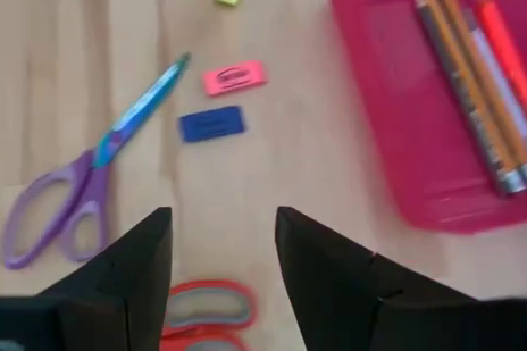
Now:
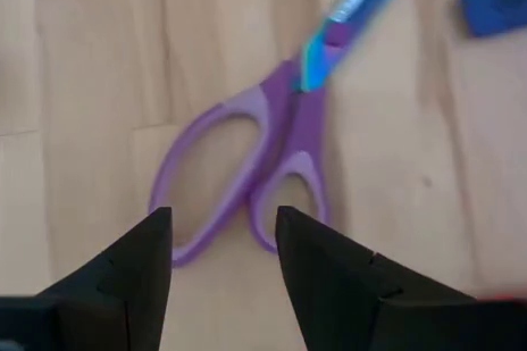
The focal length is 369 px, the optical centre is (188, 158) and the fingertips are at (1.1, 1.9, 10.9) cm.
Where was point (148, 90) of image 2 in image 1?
[11, 163]
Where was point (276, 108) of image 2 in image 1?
[80, 176]
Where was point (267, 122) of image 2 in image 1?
[74, 184]
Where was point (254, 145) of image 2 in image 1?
[66, 197]
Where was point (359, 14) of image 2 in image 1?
[128, 127]
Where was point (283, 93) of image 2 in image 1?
[84, 168]
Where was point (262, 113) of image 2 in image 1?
[72, 179]
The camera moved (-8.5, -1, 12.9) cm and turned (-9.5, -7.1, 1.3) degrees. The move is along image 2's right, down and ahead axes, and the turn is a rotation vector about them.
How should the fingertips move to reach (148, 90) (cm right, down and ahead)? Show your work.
Match in image 1: (11, 163)
Lens distortion: small
With the camera's turn undone = (11, 163) rotated by (9.5, 7.1, -1.3) degrees = (62, 106)
Shift in x = 62 − 148 = -86 px
Pixels from centre = 62 − 188 = -126 px
Depth = (focal length × move right − pixels from centre × move ahead) / shift = (369 × (-8.5) − (-126) × 12.9) / (-86) = (-3136.5 − (-1625.4)) / (-86) = -1511.1 / (-86) = 17.6 cm
Right of the camera = (x − centre x) × depth / focal length = (148 − 188) × 17.6 / 369 = -1.9 cm
Down from the camera = (y − centre y) × depth / focal length = (90 − 158) × 17.6 / 369 = -3.2 cm
From the fingertips = (right, down, depth) − fingertips = (-1.9, -3.2, 17.6) − (1.1, 1.9, 10.9) = (-3.0, -5.1, 6.7) cm
Between the fingers? no
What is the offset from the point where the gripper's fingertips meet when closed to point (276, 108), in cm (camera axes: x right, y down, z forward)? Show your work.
Match in image 1: (80, 176)
Lens distortion: small
With the camera's turn undone = (80, 176) rotated by (9.5, 7.1, -1.3) degrees = (128, 117)
Shift in x = 128 − 276 = -148 px
Pixels from centre = 128 − 188 = -60 px
Depth = (focal length × move right − pixels from centre × move ahead) / shift = (369 × (-8.5) − (-60) × 12.9) / (-148) = (-3136.5 − (-774)) / (-148) = -2362.5 / (-148) = 16.0 cm
Right of the camera = (x − centre x) × depth / focal length = (276 − 188) × 16.0 / 369 = 3.8 cm
Down from the camera = (y − centre y) × depth / focal length = (108 − 158) × 16.0 / 369 = -2.2 cm
From the fingertips = (right, down, depth) − fingertips = (3.8, -2.2, 16.0) − (1.1, 1.9, 10.9) = (2.7, -4.1, 5.1) cm
Between the fingers? no
